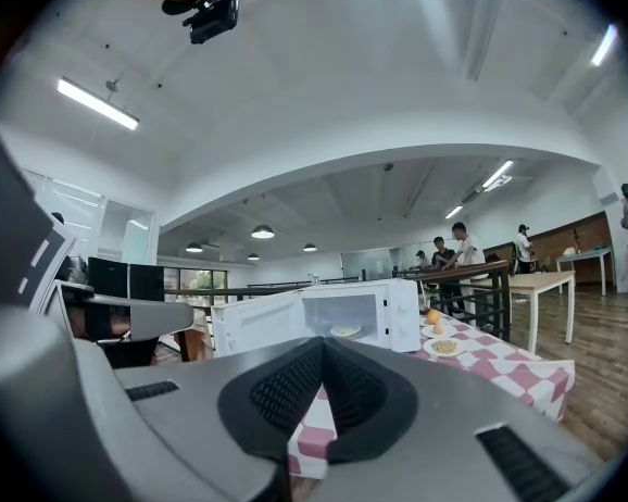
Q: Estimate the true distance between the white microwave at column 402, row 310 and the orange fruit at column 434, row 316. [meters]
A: approx. 0.356 m
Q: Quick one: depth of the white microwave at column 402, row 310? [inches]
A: approx. 18.6 in
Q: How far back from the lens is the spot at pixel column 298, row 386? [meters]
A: approx. 0.076 m
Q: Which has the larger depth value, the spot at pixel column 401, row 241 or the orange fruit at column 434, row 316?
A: the spot at pixel column 401, row 241
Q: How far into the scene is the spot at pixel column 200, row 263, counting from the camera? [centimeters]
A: approx. 483.3 cm
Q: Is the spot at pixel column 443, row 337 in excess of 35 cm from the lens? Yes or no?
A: yes
